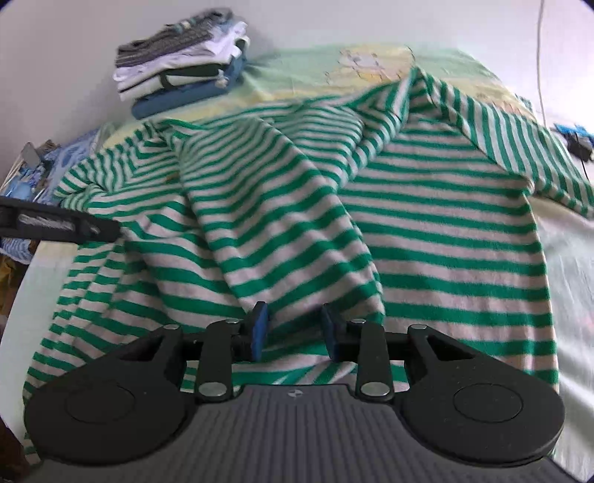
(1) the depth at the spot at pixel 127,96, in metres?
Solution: 0.410 m.
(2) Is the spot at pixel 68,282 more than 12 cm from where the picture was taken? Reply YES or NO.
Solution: YES.
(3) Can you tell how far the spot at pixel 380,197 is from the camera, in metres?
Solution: 0.209 m.
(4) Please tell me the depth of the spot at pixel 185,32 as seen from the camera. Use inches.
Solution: 13.5 in.
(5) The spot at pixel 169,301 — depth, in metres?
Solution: 0.172 m.
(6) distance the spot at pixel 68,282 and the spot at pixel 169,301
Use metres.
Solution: 0.205 m.
